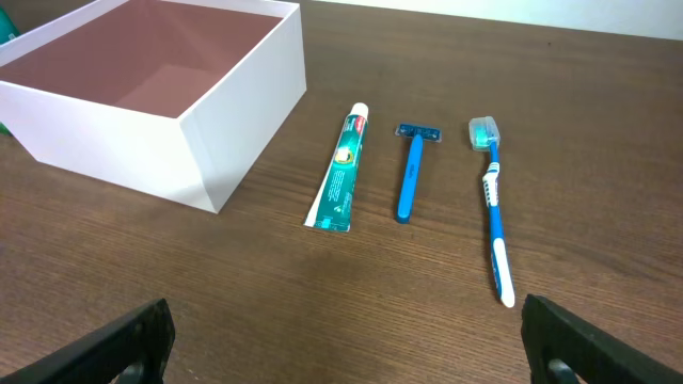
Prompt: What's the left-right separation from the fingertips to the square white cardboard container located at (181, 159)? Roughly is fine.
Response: Left 11 centimetres.

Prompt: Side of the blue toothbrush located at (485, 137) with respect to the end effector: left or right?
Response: Right.

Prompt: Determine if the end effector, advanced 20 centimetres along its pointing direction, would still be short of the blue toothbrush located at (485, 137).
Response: Yes.

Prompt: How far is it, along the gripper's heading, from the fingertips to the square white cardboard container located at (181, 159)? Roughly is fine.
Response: Around 15 centimetres.

